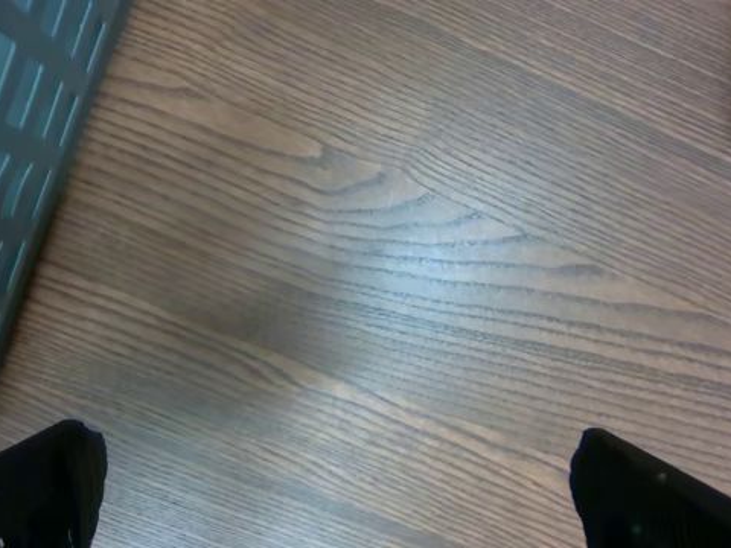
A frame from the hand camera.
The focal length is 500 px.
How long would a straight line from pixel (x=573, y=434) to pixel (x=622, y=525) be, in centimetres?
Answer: 25.5 cm
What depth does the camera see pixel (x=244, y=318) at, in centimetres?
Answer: 28.5 cm
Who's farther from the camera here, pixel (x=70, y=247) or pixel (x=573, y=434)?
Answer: pixel (x=573, y=434)
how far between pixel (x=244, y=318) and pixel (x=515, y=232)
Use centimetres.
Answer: 17.0 cm
